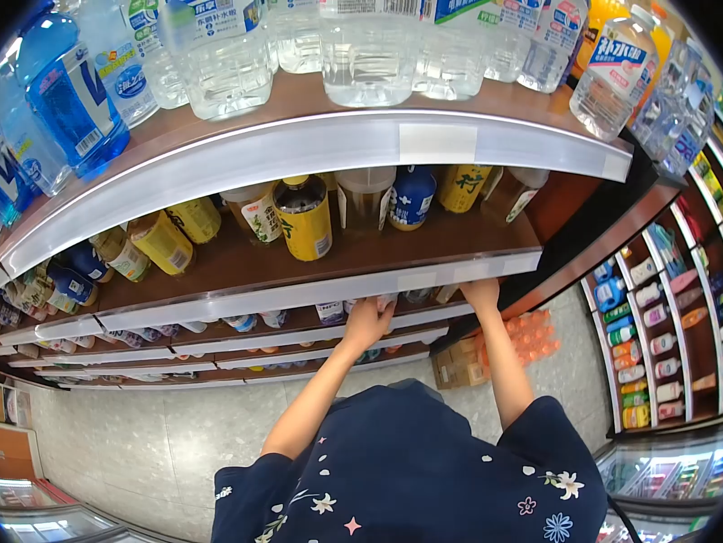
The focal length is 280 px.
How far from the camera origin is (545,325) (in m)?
0.833

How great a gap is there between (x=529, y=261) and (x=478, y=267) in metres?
0.121

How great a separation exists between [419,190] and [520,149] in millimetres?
181

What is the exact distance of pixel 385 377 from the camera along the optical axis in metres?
1.432

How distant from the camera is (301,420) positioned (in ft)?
1.153

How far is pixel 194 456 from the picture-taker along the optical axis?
1.174 meters

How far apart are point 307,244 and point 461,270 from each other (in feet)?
0.830

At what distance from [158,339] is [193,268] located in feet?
1.386

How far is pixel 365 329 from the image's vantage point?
459 millimetres

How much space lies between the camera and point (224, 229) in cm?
42.7

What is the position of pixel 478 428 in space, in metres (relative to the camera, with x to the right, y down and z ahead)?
(0.699, 0.907, 1.334)

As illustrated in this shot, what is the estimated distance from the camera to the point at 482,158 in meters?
0.196

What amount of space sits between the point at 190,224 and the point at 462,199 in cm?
43.4

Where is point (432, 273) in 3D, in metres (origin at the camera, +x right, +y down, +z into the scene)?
(0.116, 0.003, 0.440)

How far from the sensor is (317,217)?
0.326 meters

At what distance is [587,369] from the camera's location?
148.9 cm

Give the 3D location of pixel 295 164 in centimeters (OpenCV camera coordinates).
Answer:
(-4.3, -7.1, 17.1)
